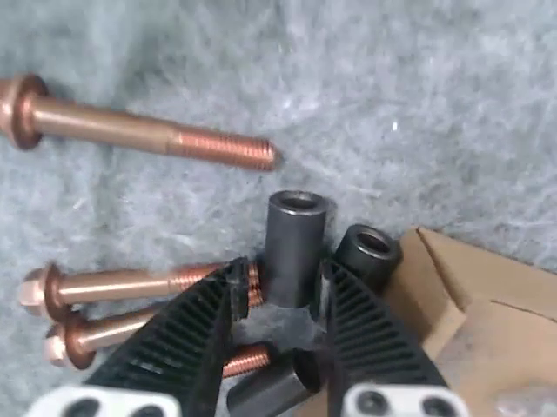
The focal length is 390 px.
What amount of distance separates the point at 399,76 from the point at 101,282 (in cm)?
12.5

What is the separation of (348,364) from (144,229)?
0.091 metres

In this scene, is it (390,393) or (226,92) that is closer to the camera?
(390,393)

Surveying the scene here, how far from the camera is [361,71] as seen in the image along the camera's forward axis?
0.128 meters

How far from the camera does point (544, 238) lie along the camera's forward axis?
159 millimetres

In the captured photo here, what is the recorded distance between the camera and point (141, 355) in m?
0.087

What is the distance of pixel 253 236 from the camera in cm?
15.0

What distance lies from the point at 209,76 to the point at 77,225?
72 millimetres

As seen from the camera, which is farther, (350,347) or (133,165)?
(133,165)

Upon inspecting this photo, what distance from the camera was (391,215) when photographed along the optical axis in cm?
14.9

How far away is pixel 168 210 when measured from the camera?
0.470ft

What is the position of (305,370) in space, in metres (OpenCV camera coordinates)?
(0.012, 0.064, 0.153)

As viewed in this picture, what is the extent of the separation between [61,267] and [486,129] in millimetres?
163

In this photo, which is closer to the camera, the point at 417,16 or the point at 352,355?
the point at 352,355

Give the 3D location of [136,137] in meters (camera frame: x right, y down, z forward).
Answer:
(-0.043, -0.021, 0.121)

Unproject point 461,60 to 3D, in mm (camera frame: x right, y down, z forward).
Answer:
(61, -47, 128)

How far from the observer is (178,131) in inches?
4.82

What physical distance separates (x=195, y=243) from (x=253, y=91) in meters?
0.060

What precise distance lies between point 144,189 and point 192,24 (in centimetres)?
5.7

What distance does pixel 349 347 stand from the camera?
0.091 meters

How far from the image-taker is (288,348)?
0.171 meters
